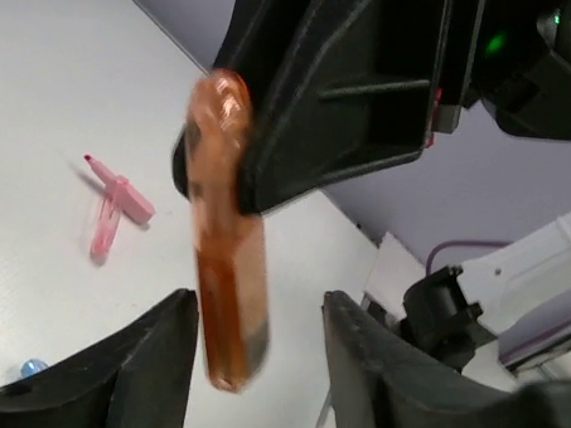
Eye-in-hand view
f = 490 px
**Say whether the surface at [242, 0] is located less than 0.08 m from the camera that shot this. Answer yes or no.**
no

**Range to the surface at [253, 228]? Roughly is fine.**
12 cm

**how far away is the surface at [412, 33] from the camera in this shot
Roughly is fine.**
15 cm

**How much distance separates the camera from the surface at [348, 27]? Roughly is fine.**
13 cm

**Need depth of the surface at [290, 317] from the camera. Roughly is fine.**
52 cm

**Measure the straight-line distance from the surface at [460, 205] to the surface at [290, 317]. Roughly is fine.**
37 cm

